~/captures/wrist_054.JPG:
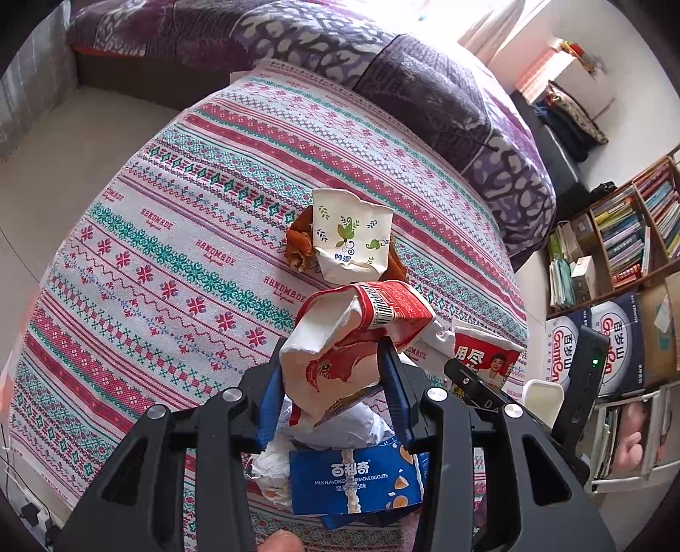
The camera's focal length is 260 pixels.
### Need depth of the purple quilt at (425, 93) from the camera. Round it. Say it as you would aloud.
thirty-six centimetres

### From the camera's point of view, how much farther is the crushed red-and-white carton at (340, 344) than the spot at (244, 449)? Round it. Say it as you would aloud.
four centimetres

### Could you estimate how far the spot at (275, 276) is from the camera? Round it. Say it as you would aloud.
twenty-three centimetres

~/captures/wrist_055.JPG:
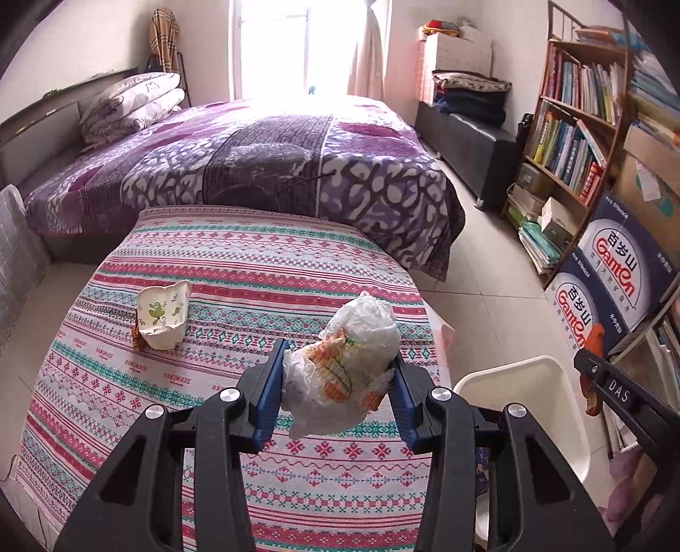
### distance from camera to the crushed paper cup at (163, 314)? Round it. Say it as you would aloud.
twenty-nine centimetres

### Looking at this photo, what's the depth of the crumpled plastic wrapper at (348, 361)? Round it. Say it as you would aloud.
nine centimetres

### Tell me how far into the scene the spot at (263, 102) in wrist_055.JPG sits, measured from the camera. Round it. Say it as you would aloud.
one hundred twenty centimetres

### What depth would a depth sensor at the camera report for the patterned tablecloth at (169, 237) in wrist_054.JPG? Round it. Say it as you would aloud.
twenty centimetres

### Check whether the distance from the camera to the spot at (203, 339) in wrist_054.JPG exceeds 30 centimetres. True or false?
false

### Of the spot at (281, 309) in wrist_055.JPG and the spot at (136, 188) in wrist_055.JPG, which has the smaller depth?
the spot at (281, 309) in wrist_055.JPG

